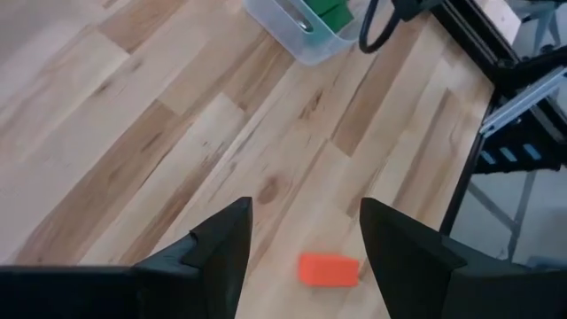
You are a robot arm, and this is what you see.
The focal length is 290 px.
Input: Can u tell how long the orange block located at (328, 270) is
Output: 2.6 inches.
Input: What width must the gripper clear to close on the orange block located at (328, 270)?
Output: 1.3 inches.
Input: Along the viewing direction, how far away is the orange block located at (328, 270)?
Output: 12.2 inches.
